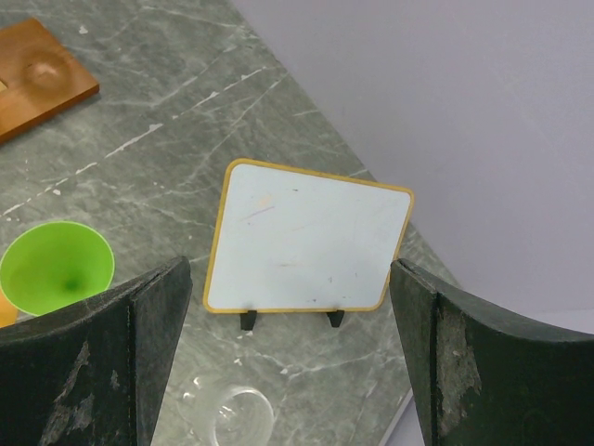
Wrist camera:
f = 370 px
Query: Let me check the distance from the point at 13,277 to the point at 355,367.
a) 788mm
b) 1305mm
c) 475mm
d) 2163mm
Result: c)
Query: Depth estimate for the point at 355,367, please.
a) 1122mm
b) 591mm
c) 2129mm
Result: b)
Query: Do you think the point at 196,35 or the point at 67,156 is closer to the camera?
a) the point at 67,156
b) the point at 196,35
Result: a)
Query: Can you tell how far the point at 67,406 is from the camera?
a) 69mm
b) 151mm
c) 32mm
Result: a)
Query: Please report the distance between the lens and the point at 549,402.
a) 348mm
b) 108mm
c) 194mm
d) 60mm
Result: d)
